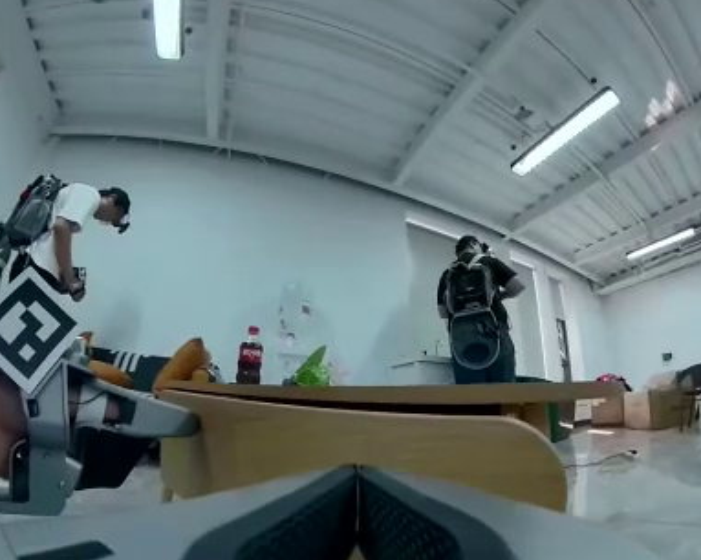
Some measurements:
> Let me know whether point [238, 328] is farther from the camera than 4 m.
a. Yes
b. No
b
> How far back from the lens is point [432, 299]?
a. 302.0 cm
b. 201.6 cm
a
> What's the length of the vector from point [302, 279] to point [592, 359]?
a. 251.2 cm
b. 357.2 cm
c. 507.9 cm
c
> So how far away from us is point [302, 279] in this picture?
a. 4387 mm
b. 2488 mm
b
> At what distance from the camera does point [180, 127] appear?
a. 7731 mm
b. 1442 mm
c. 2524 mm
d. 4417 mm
c
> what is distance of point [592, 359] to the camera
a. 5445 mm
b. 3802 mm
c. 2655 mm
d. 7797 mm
b
